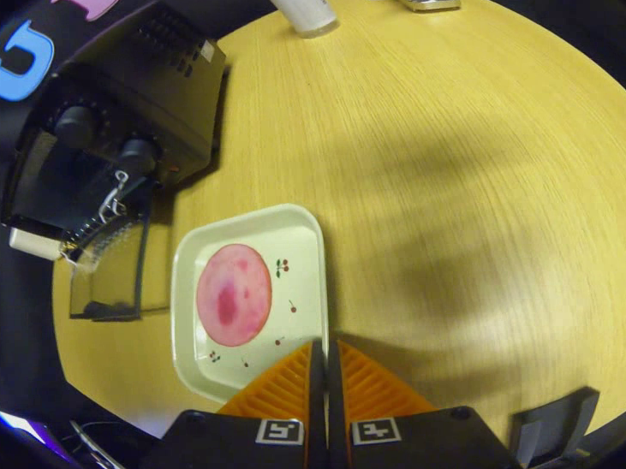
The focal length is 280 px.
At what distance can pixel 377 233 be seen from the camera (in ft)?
0.568

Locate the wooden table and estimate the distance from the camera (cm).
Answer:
(469, 190), 15.2 cm

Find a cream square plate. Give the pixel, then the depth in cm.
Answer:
(289,231), 19.2 cm

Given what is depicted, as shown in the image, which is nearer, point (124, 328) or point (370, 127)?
point (370, 127)

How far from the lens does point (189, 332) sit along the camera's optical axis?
0.673ft

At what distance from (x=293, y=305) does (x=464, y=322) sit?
0.346 feet

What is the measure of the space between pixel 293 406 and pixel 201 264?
0.556 feet

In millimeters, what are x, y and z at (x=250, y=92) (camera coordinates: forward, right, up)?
(289, -76, 193)

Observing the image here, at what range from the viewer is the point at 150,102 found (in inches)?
6.75

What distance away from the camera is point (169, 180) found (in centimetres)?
25.7

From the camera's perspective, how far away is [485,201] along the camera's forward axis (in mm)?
146

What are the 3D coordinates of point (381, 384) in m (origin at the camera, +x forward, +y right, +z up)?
(0.096, 0.027, -0.070)

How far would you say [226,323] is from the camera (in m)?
0.194

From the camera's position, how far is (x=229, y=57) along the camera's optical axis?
365mm

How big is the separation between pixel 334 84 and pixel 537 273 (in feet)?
0.803

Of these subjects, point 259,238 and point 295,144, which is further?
point 295,144

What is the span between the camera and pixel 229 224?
201 mm

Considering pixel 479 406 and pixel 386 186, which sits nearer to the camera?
pixel 479 406

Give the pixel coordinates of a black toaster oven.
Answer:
[127,120]

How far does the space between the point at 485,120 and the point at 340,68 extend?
0.159 m
